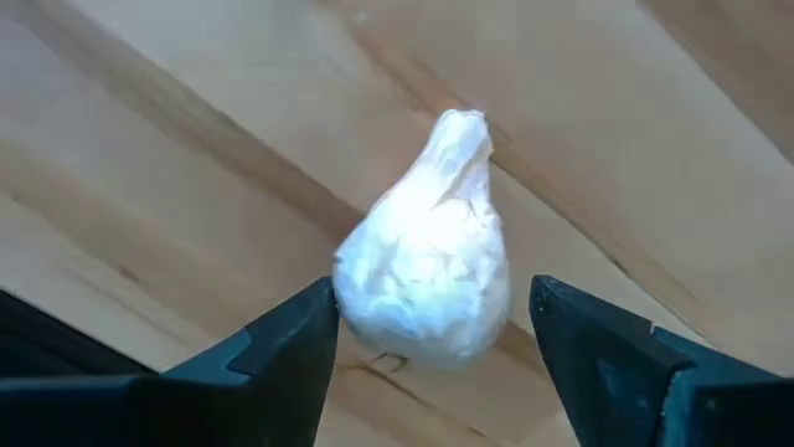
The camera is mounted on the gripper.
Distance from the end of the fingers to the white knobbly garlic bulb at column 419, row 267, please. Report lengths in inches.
0.9 inches
